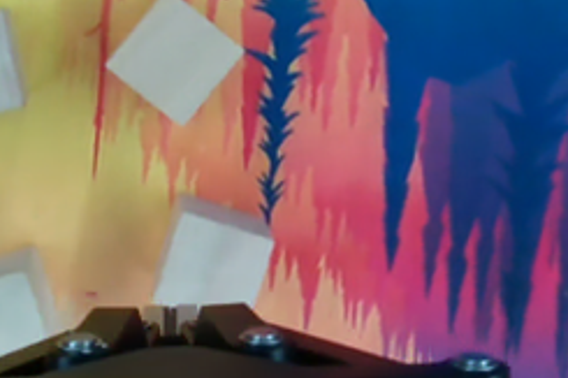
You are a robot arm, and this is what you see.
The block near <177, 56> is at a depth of 31.4cm.
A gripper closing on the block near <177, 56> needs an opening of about 3.1cm.
